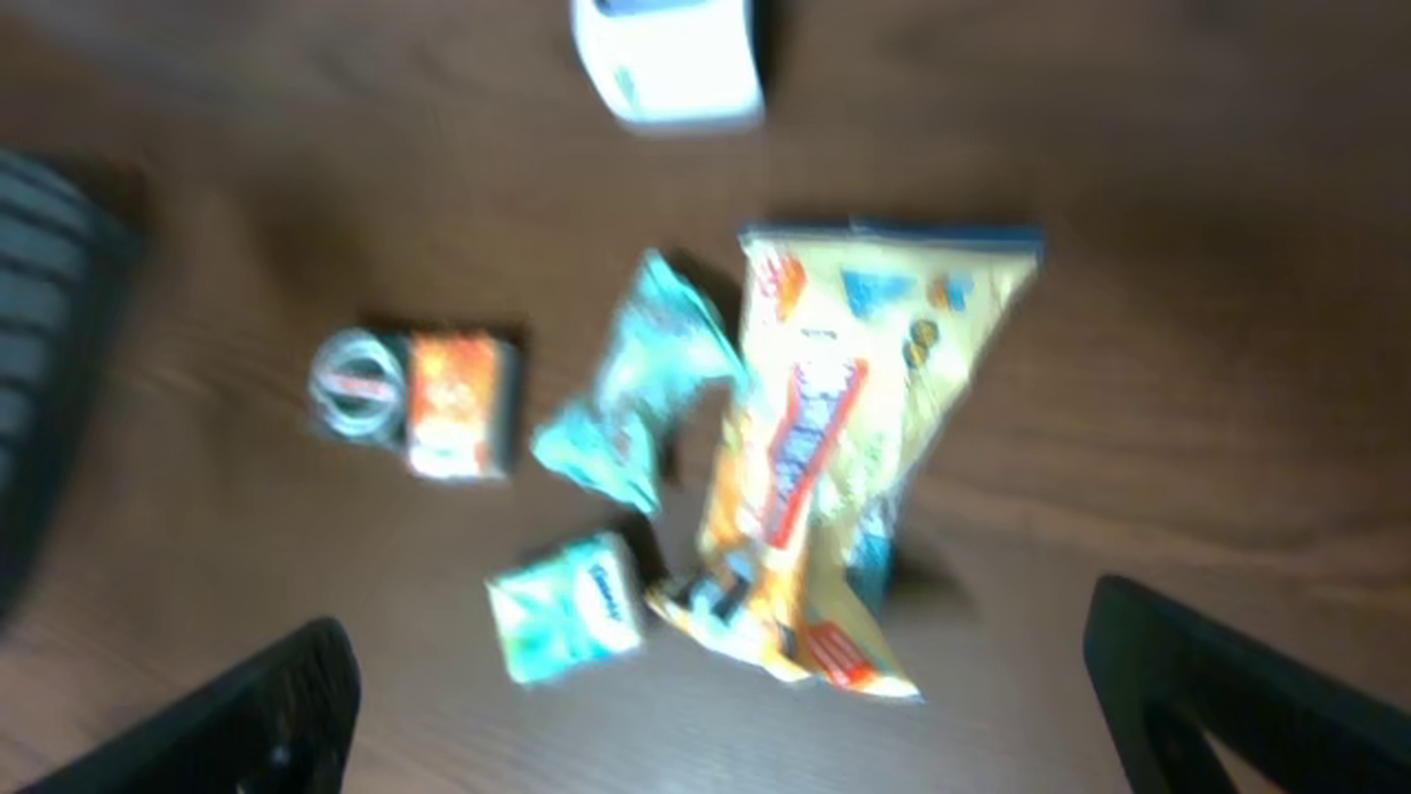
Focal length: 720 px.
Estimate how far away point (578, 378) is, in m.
0.39
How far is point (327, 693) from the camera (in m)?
0.08
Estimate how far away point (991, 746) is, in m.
0.31
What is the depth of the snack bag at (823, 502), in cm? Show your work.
Physical span: about 19.1 cm
Endpoints: (778, 676), (894, 232)
Span in pixels = sqrt((894 - 778)^2 + (676 - 232)^2) = 459 px
Depth = focal length * physical span / span in pixels = 720 * 19.1 / 459 = 30.0 cm
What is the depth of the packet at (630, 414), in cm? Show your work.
Physical span: about 10.8 cm
Endpoints: (587, 487), (701, 299)
Span in pixels = sqrt((701 - 587)^2 + (487 - 299)^2) = 220 px
Depth = focal length * physical span / span in pixels = 720 * 10.8 / 220 = 35.3 cm
